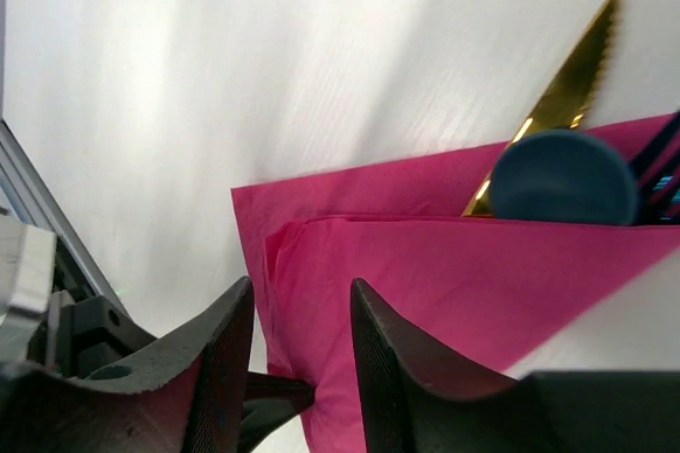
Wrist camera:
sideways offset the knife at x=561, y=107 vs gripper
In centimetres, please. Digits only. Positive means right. +8.5
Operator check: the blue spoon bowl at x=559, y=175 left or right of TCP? right
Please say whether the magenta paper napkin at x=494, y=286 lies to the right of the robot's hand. yes
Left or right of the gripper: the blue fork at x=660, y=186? right
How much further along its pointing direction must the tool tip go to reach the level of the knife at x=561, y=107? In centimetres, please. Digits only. 4.4
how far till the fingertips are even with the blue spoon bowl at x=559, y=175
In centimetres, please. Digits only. 2.3
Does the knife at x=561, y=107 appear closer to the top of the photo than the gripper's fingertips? yes
